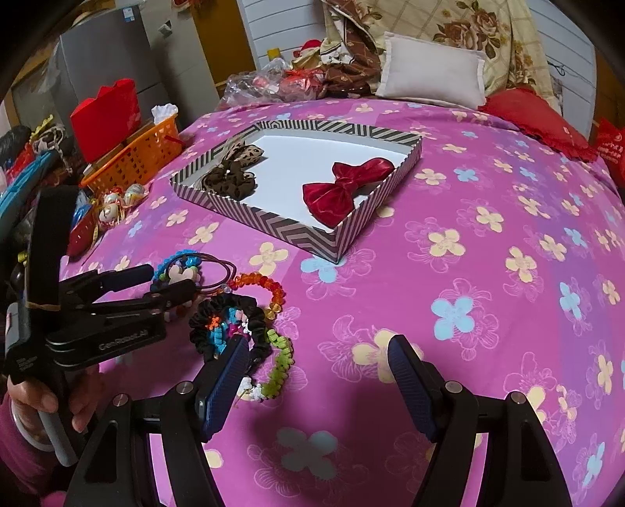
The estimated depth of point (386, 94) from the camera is 658 millimeters.
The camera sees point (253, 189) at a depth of 305 millimeters.
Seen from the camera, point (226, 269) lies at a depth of 225 millimeters.
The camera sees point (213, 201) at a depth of 264 millimeters.
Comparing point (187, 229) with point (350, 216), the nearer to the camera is point (350, 216).
